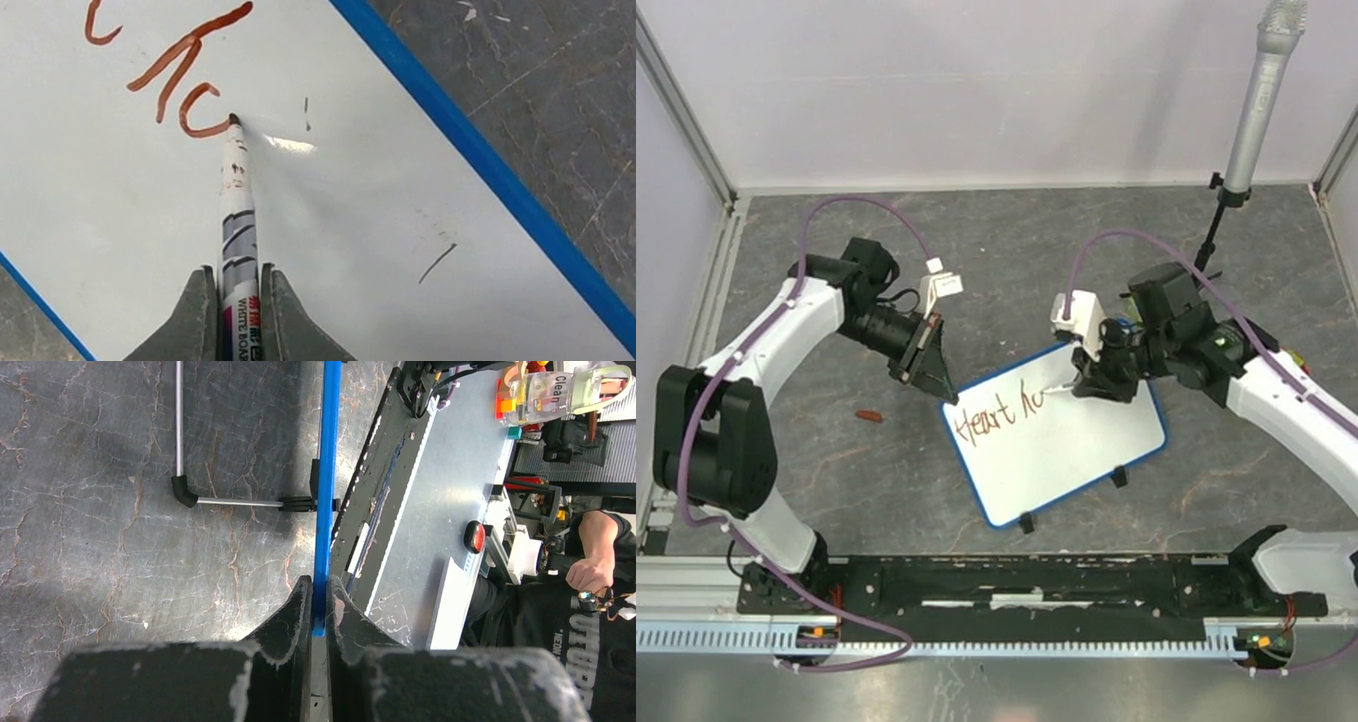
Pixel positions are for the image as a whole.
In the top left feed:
which one closer to camera, the spot at (x=285, y=114) or the whiteboard marker at (x=236, y=215)?
A. the whiteboard marker at (x=236, y=215) B. the spot at (x=285, y=114)
Answer: A. the whiteboard marker at (x=236, y=215)
Could you check which is nearer to the camera, the spot at (x=392, y=330) or the spot at (x=75, y=161)?
A. the spot at (x=75, y=161) B. the spot at (x=392, y=330)
Answer: B. the spot at (x=392, y=330)
How much distance separates the camera from the spot at (x=253, y=52)?
A. 0.05 m B. 0.17 m C. 0.02 m D. 0.09 m
Answer: B. 0.17 m
Looking at this photo, is the spot at (x=95, y=345) or the spot at (x=18, y=88) farther from where the picture was taken?
A. the spot at (x=18, y=88) B. the spot at (x=95, y=345)
Answer: B. the spot at (x=95, y=345)
how far away is the spot at (x=488, y=180) from the camera in this shot
A. 0.23 m B. 0.11 m C. 0.16 m
Answer: C. 0.16 m
Distance, the spot at (x=253, y=52) to the whiteboard marker at (x=236, y=215)?
A. 0.53 m B. 0.24 m C. 0.05 m D. 0.11 m
Answer: C. 0.05 m
Work out how far the spot at (x=488, y=180) is from the spot at (x=285, y=114).
A. 0.20 m B. 0.06 m C. 0.11 m D. 0.03 m
Answer: B. 0.06 m
